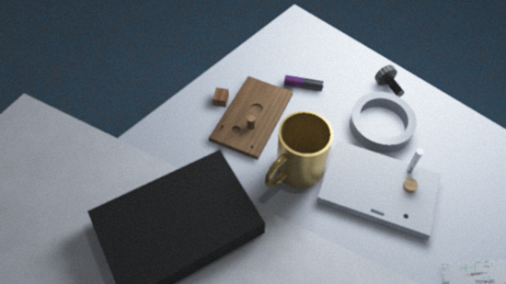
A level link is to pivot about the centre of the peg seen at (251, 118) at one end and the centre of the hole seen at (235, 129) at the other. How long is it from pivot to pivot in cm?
2.4
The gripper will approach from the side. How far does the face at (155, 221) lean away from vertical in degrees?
90
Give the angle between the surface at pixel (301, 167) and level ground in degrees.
90
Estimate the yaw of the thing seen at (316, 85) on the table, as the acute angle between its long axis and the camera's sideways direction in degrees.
12
